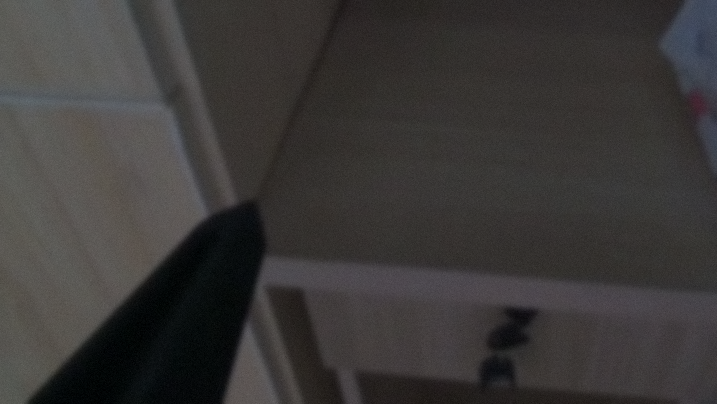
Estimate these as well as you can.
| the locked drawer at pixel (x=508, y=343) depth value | 46.6 cm |
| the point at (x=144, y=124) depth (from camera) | 41.2 cm |
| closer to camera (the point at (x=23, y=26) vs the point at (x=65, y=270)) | the point at (x=23, y=26) |
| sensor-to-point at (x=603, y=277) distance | 42.4 cm |
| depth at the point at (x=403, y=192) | 49.1 cm |
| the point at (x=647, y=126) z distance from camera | 50.9 cm |
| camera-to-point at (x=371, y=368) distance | 55.6 cm |
